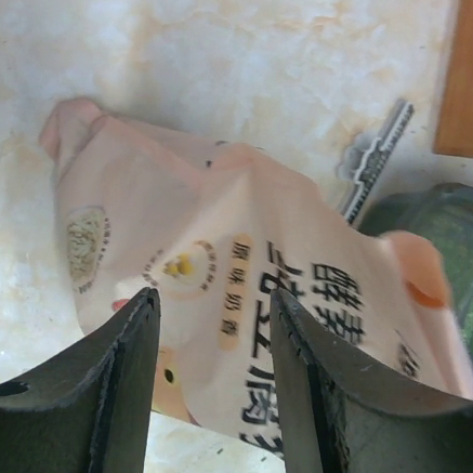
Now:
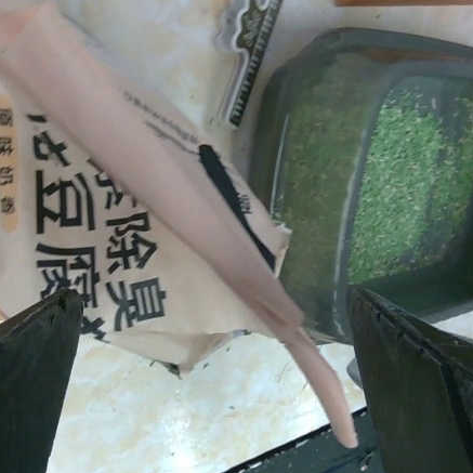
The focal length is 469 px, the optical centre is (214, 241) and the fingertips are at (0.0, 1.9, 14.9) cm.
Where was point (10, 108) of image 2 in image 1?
[249, 246]
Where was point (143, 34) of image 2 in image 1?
[285, 154]
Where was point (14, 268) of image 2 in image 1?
[222, 383]
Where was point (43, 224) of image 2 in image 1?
[257, 349]
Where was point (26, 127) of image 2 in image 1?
[259, 264]
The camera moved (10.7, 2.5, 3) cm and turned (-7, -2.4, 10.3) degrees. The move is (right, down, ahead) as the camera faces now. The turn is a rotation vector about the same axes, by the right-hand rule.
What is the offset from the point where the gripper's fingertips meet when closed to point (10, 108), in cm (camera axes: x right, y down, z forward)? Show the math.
Match in image 1: (249, 246)
Lens distortion: small
Corrected for the turn = (249, 246) rotated by (7, 2.4, -10.3) degrees = (264, 180)
Disparity in x = 264 - 10 = 254 px
Pixels from centre = 264 - 214 = 50 px
Depth = (focal length · move right - pixels from centre · move ahead) / disparity = (469 · 10.7 - 50 · 3) / 254 = (5018.3 - 150) / 254 = 4868.3 / 254 = 19.2 cm
Right of the camera = (x - centre x) · depth / focal length = (10 - 214) · 19.2 / 469 = -8.4 cm
Down from the camera = (y - centre y) · depth / focal length = (108 - 241) · 19.2 / 469 = -5.4 cm
From the fingertips = (right, down, depth) - fingertips = (-8.4, -5.4, 19.2) - (0.0, 1.9, 14.9) = (-8.4, -7.3, 4.3) cm
Between the fingers? no
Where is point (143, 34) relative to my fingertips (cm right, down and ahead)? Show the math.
Match in image 1: (285, 154)
Lens distortion: small
Corrected for the turn = (285, 154) rotated by (7, 2.4, -10.3) degrees = (285, 79)
Disparity in x = 285 - 143 = 142 px
Pixels from centre = 285 - 214 = 71 px
Depth = (focal length · move right - pixels from centre · move ahead) / disparity = (469 · 10.7 - 71 · 3) / 142 = (5018.3 - 213) / 142 = 4805.3 / 142 = 33.8 cm
Right of the camera ≈ -5.2 cm
Down from the camera ≈ -15.1 cm
From the fingertips = (right, down, depth) - fingertips = (-5.2, -15.1, 33.8) - (0.0, 1.9, 14.9) = (-5.2, -17.0, 18.9) cm
Between the fingers? no
